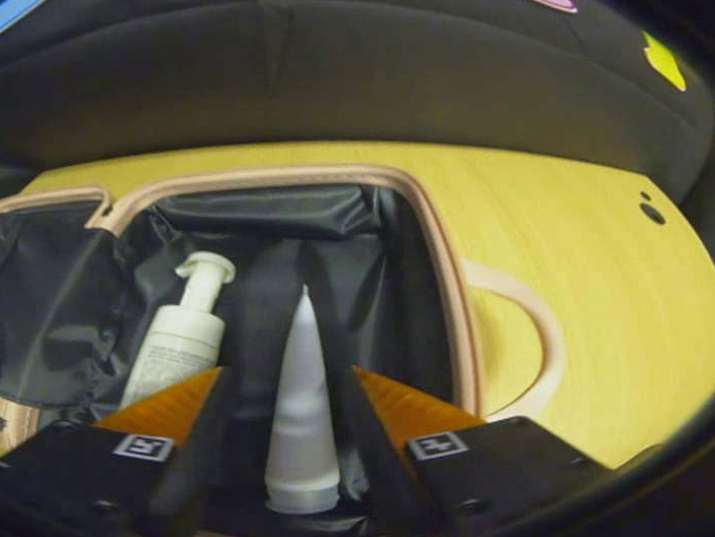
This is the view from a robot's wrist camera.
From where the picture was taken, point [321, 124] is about 350 mm away.
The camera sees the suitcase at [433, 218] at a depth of 209 mm.
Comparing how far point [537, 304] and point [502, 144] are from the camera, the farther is point [502, 144].
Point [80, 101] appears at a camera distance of 206 mm.
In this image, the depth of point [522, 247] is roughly 284 mm.
